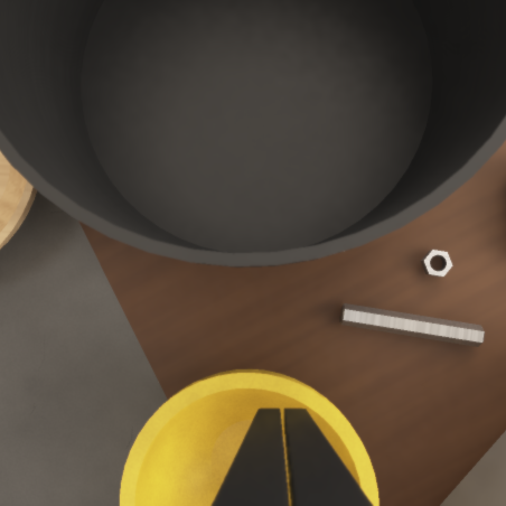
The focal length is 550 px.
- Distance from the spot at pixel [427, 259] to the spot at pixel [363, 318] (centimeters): 3.4
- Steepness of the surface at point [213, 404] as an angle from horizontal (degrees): 54
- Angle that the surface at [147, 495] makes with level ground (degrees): 80
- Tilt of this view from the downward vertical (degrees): 3
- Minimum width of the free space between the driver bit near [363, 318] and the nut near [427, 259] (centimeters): 1.6
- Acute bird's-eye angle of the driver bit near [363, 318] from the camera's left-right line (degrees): 9
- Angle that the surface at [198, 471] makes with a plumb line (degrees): 49
